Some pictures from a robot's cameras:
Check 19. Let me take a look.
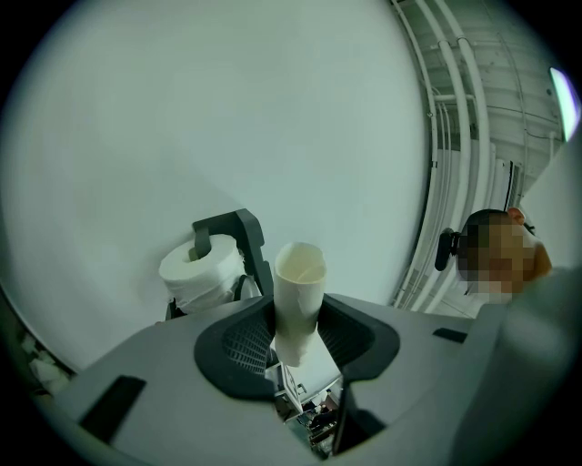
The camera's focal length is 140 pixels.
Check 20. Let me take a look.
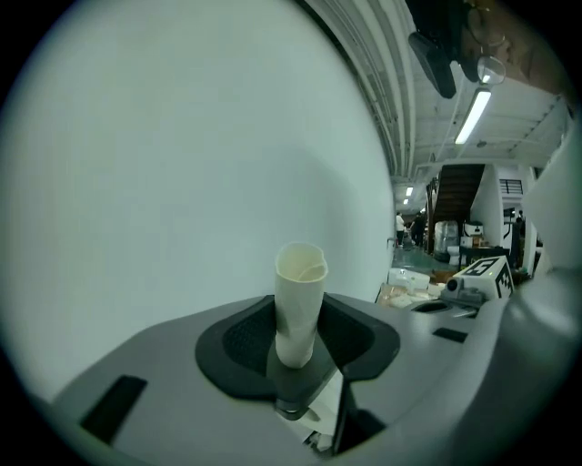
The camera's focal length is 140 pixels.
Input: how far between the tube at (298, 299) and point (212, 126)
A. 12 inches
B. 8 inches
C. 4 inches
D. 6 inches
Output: D
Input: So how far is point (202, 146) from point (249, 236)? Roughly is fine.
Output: 3 inches
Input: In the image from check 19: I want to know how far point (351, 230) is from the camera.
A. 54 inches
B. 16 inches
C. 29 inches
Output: B
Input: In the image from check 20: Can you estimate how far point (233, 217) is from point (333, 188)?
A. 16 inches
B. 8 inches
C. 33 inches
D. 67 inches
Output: B
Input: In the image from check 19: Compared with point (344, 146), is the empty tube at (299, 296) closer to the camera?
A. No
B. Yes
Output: B
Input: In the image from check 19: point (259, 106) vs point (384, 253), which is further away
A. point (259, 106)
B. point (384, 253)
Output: B
